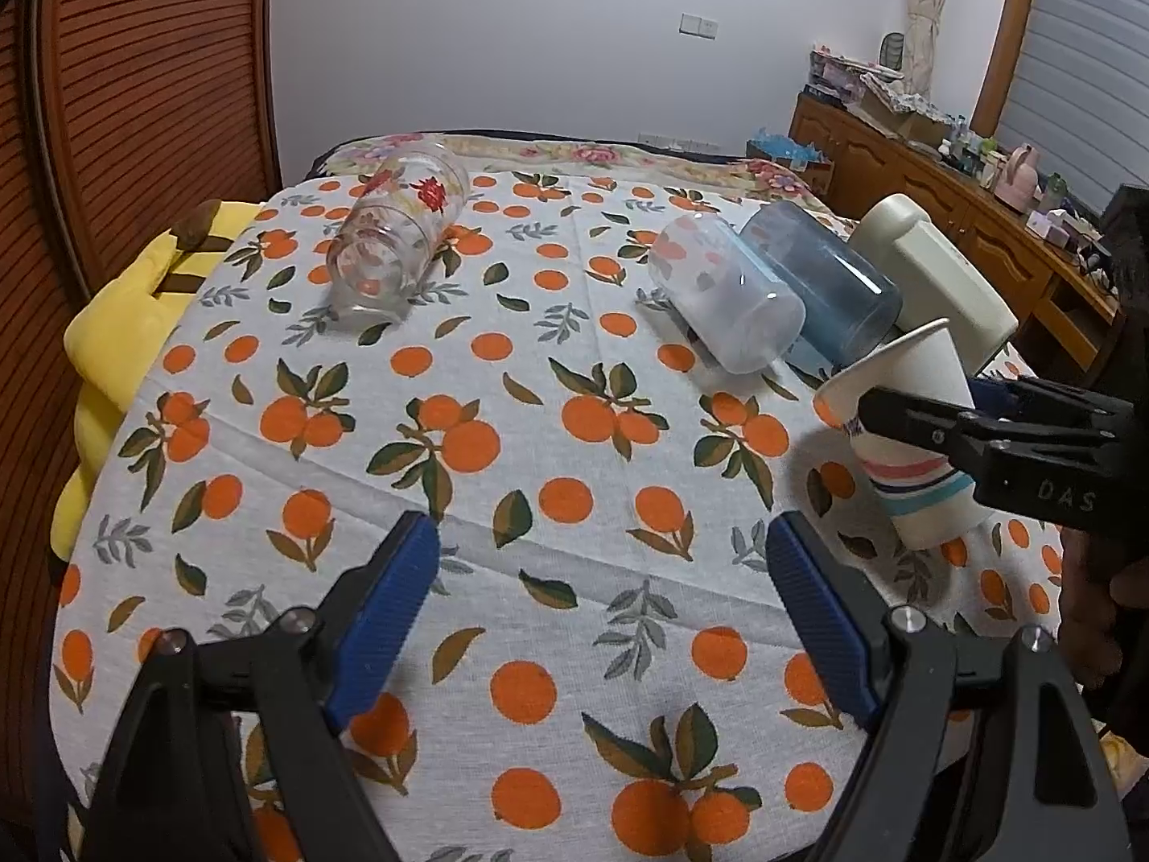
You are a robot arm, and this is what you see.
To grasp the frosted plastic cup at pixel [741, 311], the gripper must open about 51 millimeters.
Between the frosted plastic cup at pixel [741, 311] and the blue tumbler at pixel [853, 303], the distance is 72 millimeters.
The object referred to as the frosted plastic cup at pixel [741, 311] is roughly 94 millimeters long.
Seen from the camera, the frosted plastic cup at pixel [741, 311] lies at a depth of 231 millimeters.
